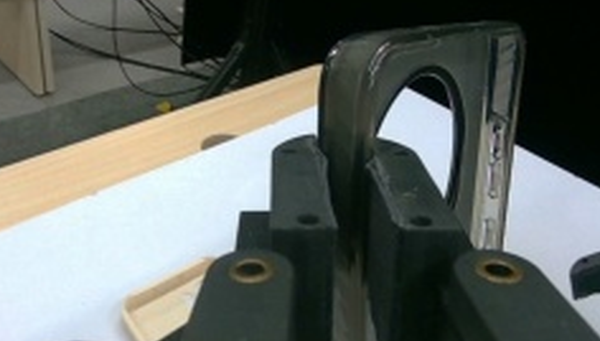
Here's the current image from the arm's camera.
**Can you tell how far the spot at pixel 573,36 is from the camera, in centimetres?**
102.2

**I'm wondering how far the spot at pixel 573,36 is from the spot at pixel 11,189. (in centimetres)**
97.7

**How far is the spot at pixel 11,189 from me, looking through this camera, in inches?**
18.2

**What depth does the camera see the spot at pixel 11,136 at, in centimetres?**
157.9

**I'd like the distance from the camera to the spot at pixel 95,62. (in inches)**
78.8

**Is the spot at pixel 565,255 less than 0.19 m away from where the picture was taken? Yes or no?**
No.

